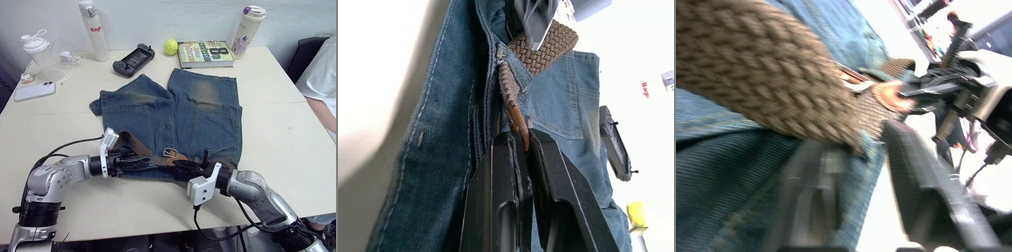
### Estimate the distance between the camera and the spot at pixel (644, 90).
About 58.9 centimetres

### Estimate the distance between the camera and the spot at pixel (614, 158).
About 52.7 centimetres

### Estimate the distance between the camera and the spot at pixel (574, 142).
About 28.8 centimetres

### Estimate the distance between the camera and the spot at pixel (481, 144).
About 10.2 centimetres

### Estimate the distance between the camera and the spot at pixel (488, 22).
About 12.8 centimetres

